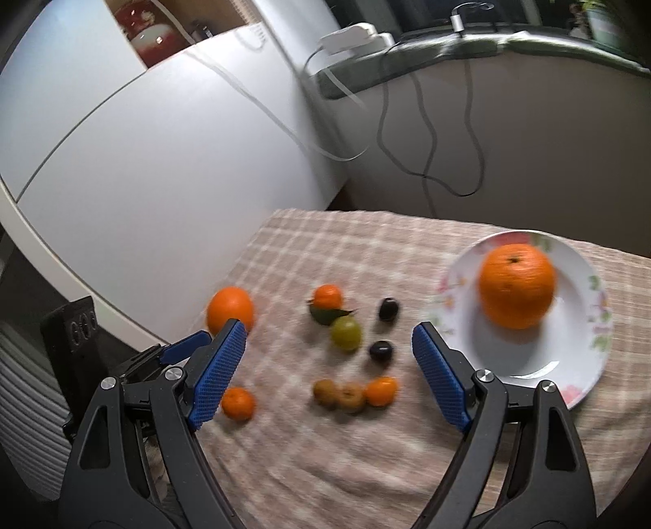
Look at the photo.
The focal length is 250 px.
If I pad the canvas so the large orange at column 516, row 274 ends up centred, which side needs the extra padding, left or right?
=> right
Quick one: tapping the green fruit at column 344, row 329 to move it nearer the small orange fruit at column 238, row 403. right or left side, as seen in the image?
=> right
In a mirrored, selfie-style preview of this shot, which way from the green fruit at column 344, row 329 is the large orange at column 516, row 274: left or right?
=> left
